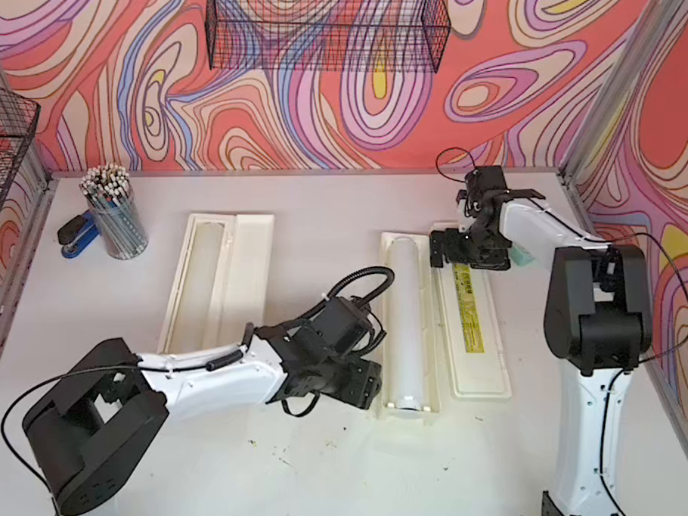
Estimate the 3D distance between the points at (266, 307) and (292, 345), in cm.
26.4
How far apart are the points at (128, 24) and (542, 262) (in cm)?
79.2
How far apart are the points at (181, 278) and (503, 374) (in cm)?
55.7
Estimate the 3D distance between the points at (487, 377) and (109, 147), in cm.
88.2
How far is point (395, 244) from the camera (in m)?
1.044
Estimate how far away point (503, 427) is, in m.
0.880
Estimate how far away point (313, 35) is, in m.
1.028
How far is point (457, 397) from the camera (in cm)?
89.2
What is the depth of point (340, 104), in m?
1.140
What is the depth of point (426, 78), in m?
1.097
